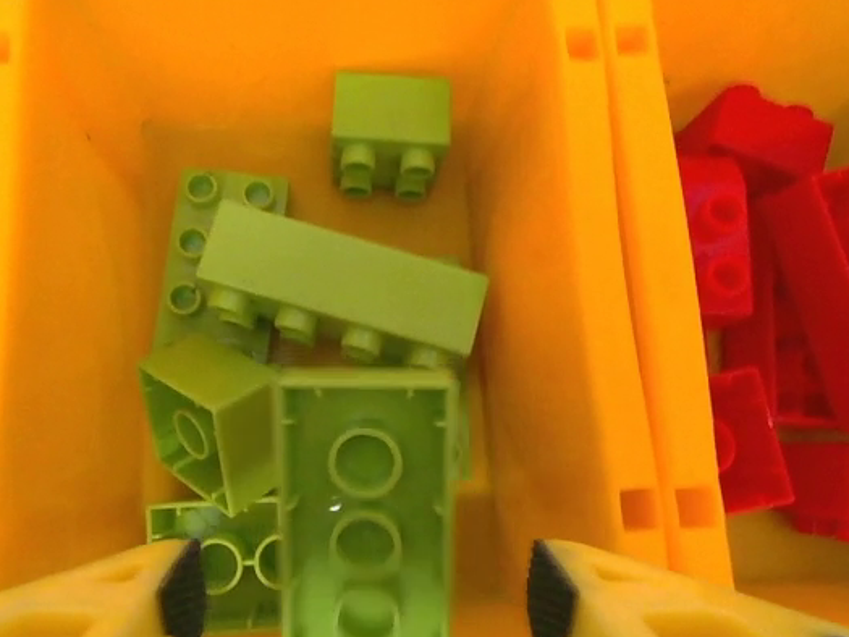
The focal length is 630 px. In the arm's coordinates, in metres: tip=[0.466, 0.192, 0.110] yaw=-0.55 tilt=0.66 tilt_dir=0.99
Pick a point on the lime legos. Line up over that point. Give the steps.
Lime legos: at (335, 290)
Where the gripper would land: (365, 548)
Error right in the image ≈ -0.006 m
Error up in the image ≈ 0.052 m
Image right, in the arm's axes = (cos(yaw), sin(yaw)) = (cos(-0.55), sin(-0.55)) = (0.853, -0.523)
Image up, in the arm's axes = (-sin(yaw), cos(yaw)) = (0.523, 0.853)
Move = error right * image right + error up * image up = -0.006 * (0.853, -0.523) + 0.052 * (0.523, 0.853) = (0.022, 0.047) m
New position = tip + move = (0.466, 0.192) + (0.022, 0.047) = (0.488, 0.239) m
Length of the move = sqrt(0.022^2 + 0.047^2) = 0.052 m
Lined up already (within 0.02 m)? 0.052 >= 0.02, so no
